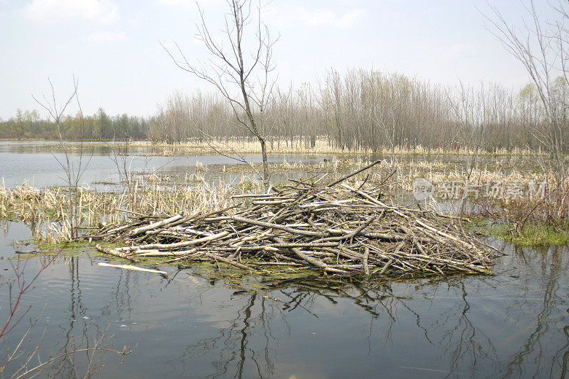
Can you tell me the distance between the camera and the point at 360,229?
5.26 m

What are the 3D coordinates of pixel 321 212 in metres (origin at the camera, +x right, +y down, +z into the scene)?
(0.55, 0.34, 6.01)

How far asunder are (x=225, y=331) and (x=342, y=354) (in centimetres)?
110

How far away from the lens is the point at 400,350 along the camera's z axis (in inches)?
138

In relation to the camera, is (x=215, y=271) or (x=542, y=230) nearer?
(x=215, y=271)

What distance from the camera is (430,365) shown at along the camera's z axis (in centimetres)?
328

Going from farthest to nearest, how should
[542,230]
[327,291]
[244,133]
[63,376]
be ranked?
[244,133] > [542,230] > [327,291] > [63,376]

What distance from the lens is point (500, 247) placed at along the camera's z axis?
22.3 feet

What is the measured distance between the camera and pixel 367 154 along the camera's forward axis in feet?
92.9

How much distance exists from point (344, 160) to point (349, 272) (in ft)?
59.5

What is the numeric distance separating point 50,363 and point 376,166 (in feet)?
58.1

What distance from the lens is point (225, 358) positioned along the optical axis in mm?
3316

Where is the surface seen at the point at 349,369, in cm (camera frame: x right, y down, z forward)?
(52, 144, 322)

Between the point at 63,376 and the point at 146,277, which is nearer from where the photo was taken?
the point at 63,376

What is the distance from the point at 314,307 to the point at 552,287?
3.07 metres

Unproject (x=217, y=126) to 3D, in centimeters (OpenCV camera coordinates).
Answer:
(-694, -649, 4128)

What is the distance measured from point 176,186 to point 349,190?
8.70m

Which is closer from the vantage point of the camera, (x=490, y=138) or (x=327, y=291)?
(x=327, y=291)

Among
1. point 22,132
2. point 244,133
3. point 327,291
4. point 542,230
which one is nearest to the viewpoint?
point 327,291

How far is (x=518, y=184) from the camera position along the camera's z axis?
13161 mm

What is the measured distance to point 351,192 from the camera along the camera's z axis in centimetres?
643

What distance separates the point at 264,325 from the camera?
12.7ft

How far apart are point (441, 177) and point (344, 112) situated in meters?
15.9
